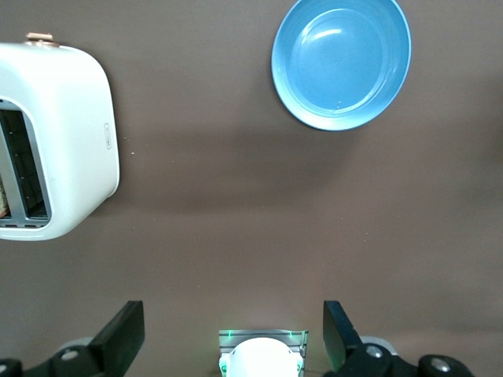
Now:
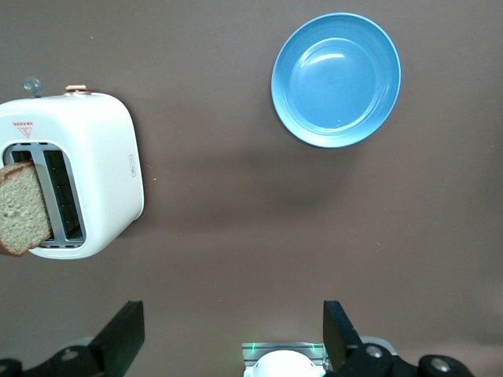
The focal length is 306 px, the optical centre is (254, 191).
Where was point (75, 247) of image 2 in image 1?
[37, 226]
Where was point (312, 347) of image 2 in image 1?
[290, 334]
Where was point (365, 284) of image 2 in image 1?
[349, 274]
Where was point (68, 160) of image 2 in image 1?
[31, 124]
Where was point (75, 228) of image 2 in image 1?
[38, 205]
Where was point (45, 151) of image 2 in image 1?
[0, 111]
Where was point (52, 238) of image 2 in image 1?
[8, 215]
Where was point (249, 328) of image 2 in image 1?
[227, 315]
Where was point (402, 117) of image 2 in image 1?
[404, 103]
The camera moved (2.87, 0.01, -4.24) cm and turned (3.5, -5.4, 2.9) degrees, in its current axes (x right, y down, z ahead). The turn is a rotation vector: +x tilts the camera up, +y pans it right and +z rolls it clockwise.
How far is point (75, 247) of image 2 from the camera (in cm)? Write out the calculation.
In image 1: (37, 226)
Lens distortion: small
With the camera's turn undone = (37, 226) rotated by (-3.5, 5.4, -2.9) degrees = (78, 252)
Parallax in y = 252 - 247 = 5 px, too small to triangulate
Depth by eye ≈ 42.7 cm
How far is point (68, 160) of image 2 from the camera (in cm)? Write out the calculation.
In image 1: (31, 124)
Lens distortion: small
With the camera's turn undone = (31, 124) rotated by (-3.5, 5.4, -2.9) degrees = (72, 157)
Parallax in x = 72 - 68 = 4 px, too small to triangulate
Depth by eye ≈ 38.2 cm
